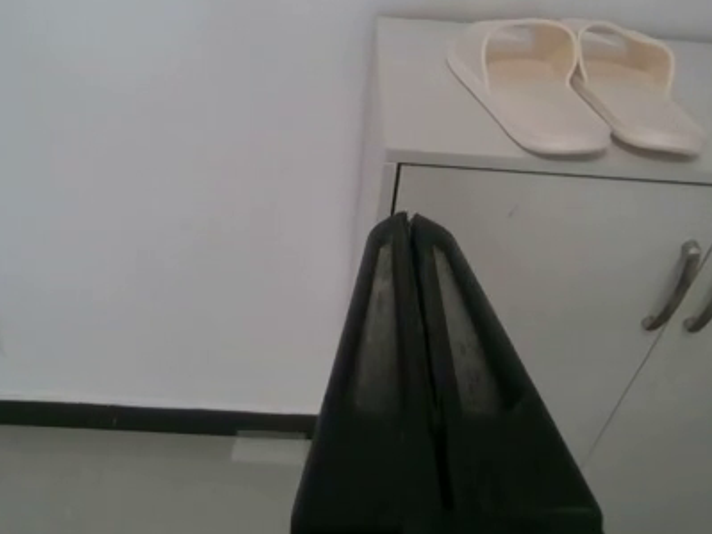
Taking depth into account, the spot at pixel (580, 290) and the spot at pixel (113, 524) are 0.65 m apart.
distance from the spot at pixel (261, 52) to the spot at pixel (338, 58) is roughly 0.07 m
The spot at pixel (580, 290) lies at roughly 0.37 m from the camera.
Comparing the spot at pixel (113, 524) and the spot at pixel (261, 52), the more distant object is the spot at pixel (113, 524).
The picture puts the spot at pixel (152, 443) at a depth of 0.80 m.
Between the spot at pixel (316, 286) and the spot at pixel (646, 438), the lens is nearest to the spot at pixel (646, 438).
From the lens, the spot at pixel (338, 58) is about 0.50 m away.
A straight line from the spot at pixel (316, 286) to the spot at pixel (646, 438) would be 0.36 m long.
